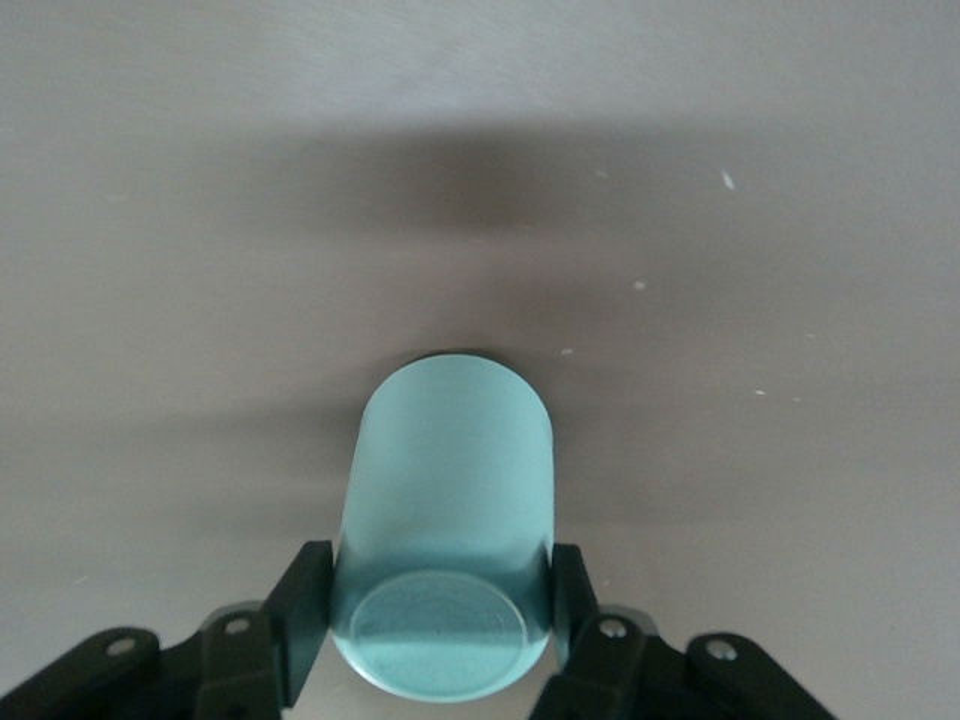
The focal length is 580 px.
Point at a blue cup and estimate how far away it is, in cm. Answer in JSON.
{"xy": [441, 578], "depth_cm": 13.1}
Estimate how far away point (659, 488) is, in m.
0.233
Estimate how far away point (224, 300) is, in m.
0.201
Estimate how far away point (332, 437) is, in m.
0.224
